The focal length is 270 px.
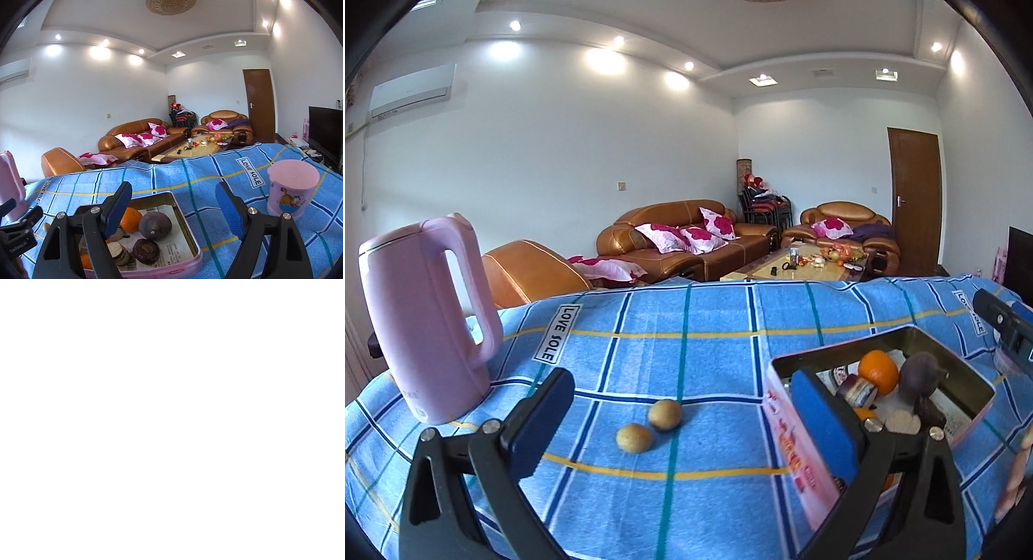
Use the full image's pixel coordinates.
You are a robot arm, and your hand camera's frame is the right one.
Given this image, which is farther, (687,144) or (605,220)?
(687,144)

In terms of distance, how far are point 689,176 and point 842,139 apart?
2.480 metres

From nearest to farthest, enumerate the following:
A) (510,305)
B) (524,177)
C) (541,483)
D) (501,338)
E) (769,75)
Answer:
(541,483), (501,338), (510,305), (524,177), (769,75)

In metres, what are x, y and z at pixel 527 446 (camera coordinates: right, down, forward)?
(-0.050, 0.049, 0.064)

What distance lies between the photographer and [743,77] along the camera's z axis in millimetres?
2859

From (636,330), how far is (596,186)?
94.93 inches

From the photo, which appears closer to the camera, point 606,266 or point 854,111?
point 606,266

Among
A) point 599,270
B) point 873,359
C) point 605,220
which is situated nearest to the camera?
point 873,359

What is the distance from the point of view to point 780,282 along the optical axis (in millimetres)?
328

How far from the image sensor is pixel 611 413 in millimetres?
217

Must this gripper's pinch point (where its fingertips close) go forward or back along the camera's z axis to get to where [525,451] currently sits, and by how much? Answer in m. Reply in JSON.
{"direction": "back", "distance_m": 0.069}

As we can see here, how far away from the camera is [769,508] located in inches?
4.80

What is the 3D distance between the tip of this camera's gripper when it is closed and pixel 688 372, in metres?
0.131

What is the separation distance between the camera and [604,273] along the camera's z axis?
1.344 meters

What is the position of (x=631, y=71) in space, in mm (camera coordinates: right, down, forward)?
(-574, -2602, 2207)

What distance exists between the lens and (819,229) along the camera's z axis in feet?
9.586

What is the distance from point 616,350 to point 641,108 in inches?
123.31

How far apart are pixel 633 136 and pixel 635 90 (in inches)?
24.35

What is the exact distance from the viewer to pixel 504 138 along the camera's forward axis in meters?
1.514

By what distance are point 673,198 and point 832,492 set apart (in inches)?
128.44

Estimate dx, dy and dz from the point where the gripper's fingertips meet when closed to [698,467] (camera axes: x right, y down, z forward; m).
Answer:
(0.012, 0.092, 0.033)

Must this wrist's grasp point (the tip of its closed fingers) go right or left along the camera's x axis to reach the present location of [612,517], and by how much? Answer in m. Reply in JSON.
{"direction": "left", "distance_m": 0.045}

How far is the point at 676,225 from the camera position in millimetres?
2725

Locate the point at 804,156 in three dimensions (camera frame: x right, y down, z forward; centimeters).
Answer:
(194.0, -217.9, 340.2)

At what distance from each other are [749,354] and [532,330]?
272mm

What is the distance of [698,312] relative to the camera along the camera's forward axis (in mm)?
308
